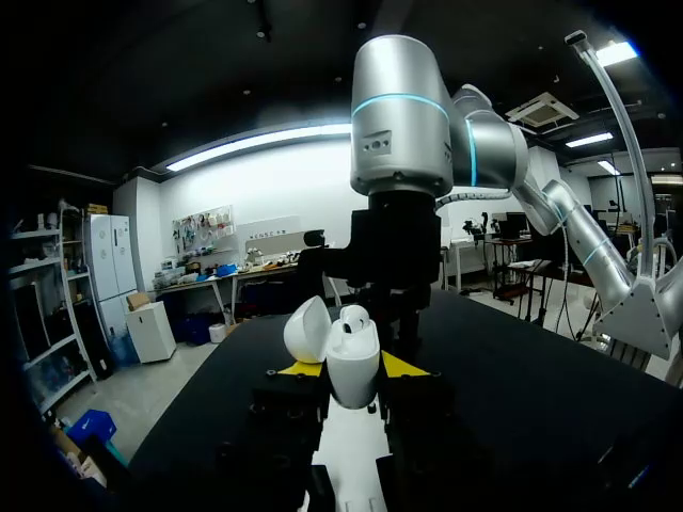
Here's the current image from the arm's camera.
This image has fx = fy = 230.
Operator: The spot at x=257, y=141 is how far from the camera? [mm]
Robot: ~2440 millimetres.
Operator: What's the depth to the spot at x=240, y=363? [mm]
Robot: ~387 millimetres.
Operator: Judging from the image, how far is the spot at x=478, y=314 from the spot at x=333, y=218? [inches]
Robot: ~108.0 inches.
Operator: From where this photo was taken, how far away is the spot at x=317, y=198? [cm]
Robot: ~298.7 centimetres.
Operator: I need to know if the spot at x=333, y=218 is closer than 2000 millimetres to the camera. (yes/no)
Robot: No.
